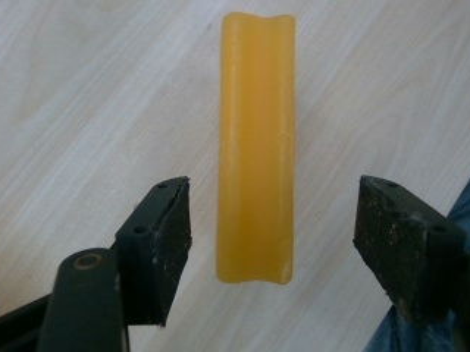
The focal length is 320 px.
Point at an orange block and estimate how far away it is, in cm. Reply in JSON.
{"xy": [256, 147], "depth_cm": 12.1}
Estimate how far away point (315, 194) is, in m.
0.194
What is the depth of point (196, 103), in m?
0.191
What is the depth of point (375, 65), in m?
0.204
